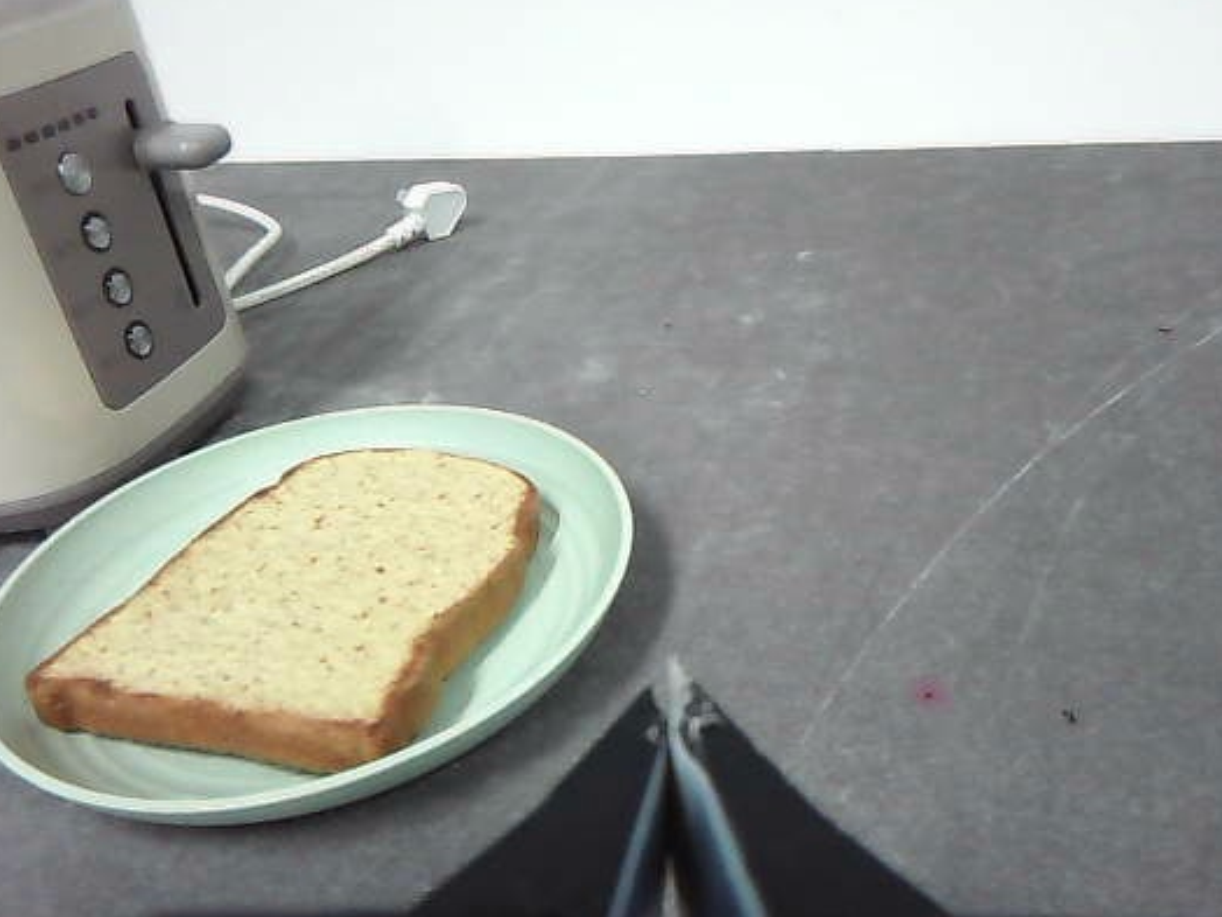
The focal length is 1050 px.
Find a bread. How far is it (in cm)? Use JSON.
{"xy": [299, 635], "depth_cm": 30.3}
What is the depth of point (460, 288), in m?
0.58
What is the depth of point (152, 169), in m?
0.39
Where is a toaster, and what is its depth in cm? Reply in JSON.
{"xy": [78, 355], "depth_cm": 36.7}
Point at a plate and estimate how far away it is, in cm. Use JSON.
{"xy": [124, 537], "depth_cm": 36.1}
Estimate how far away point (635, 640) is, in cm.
32.6
